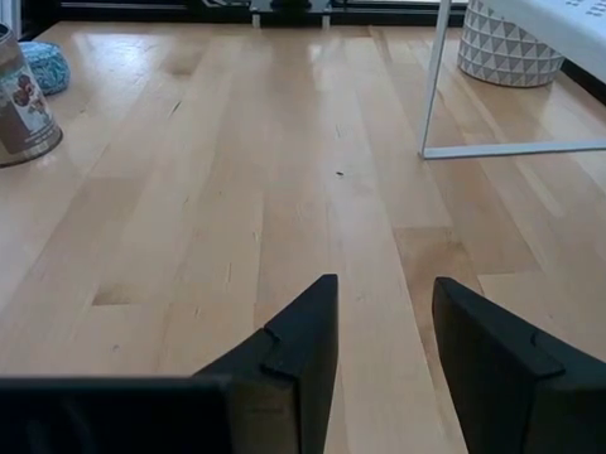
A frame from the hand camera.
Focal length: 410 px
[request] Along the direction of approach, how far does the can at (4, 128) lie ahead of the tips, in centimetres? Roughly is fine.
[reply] 22cm.
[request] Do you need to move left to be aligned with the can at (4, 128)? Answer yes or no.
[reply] Yes
